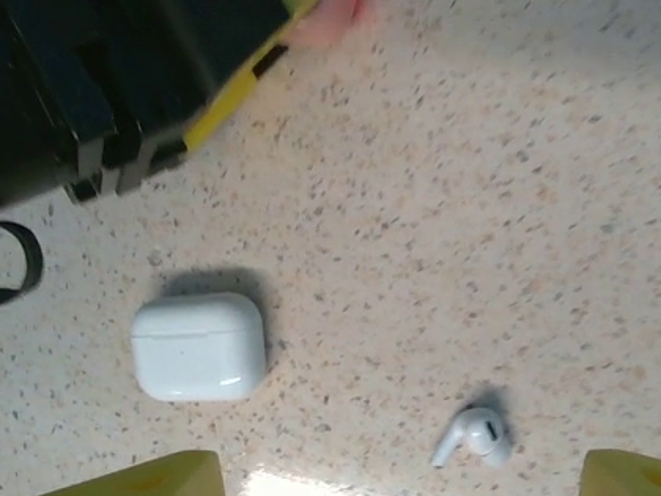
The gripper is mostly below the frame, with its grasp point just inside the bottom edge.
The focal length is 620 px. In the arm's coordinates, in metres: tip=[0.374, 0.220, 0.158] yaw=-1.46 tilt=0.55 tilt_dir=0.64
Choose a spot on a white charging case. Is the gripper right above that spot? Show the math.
White charging case: pixel (197, 344)
Spot straight below the gripper: (512, 346)
Offset right in the image ≈ -0.124 m
Offset up in the image ≈ 0.000 m
Image right, in the arm's axes = (cos(yaw), sin(yaw)) = (cos(-1.46), sin(-1.46)) = (0.111, -0.994)
Image up, in the arm's axes = (-sin(yaw), cos(yaw)) = (0.994, 0.111)
Move = offset right * image right + offset up * image up = -0.124 * (0.111, -0.994) + 0.000 * (0.994, 0.111) = (-0.014, 0.123) m
Target = tip + move = (0.374, 0.220) + (-0.014, 0.123) = (0.360, 0.343) m
Length of the move = sqrt((-0.014)^2 + 0.123^2) = 0.124 m
Lined up (within 0.02 m)? 0.124 >= 0.02, so no
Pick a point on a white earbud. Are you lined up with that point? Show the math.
White earbud: pixel (480, 425)
Spot straight below the gripper: (512, 346)
Offset right in the image ≈ -0.010 m
Offset up in the image ≈ -0.026 m
Image right, in the arm's axes = (cos(yaw), sin(yaw)) = (cos(-1.46), sin(-1.46)) = (0.111, -0.994)
Image up, in the arm's axes = (-sin(yaw), cos(yaw)) = (0.994, 0.111)
Move = offset right * image right + offset up * image up = -0.010 * (0.111, -0.994) + (-0.026) * (0.994, 0.111) = (-0.027, 0.007) m
Target = tip + move = (0.374, 0.220) + (-0.027, 0.007) = (0.347, 0.227) m
Length of the move = sqrt((-0.027)^2 + 0.007^2) = 0.028 m
Lined up (within 0.02 m)? 0.028 >= 0.02, so no
